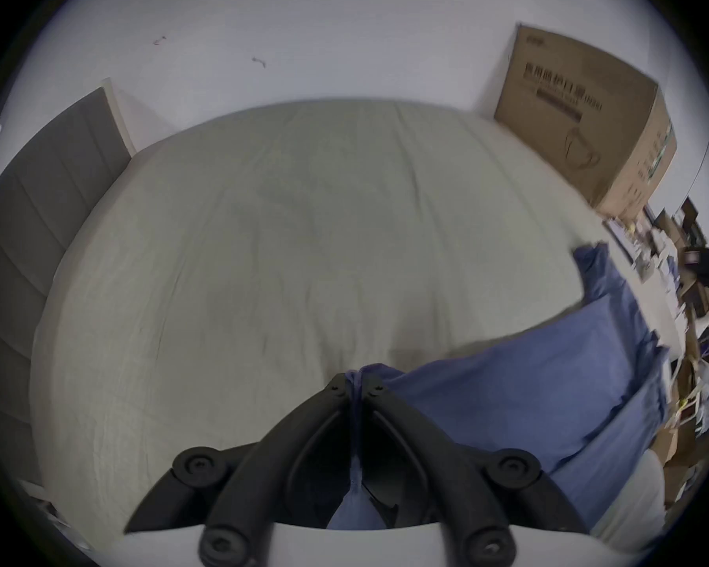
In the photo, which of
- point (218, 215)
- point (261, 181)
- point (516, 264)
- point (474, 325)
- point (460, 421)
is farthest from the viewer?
point (261, 181)

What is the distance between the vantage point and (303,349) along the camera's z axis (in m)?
0.171

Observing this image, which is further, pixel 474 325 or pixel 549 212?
pixel 549 212

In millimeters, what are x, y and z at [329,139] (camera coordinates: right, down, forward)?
(-48, -278, 371)

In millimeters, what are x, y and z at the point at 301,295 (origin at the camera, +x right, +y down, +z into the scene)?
(-48, 11, 196)

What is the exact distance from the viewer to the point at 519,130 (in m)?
0.563

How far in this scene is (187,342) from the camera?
0.544 ft

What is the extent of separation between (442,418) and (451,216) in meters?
0.230

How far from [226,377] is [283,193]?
229 millimetres

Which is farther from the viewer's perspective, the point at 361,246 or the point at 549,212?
the point at 549,212

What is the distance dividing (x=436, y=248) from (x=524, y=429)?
0.202 metres

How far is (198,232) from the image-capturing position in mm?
236

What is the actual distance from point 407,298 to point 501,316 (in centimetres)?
10.0

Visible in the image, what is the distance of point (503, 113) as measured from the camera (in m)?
0.611

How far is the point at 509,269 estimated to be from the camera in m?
0.221

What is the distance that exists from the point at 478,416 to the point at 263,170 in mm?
409

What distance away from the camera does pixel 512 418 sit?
0.135 metres

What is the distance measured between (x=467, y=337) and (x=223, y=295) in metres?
0.230

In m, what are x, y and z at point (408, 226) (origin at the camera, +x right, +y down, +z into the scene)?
(0.061, -0.065, 0.245)

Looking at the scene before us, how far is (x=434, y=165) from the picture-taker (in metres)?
0.329

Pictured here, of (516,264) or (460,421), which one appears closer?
(460,421)

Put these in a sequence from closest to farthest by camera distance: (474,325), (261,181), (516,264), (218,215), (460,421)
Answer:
(460,421) → (474,325) → (516,264) → (218,215) → (261,181)

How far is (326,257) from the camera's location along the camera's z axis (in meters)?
0.218
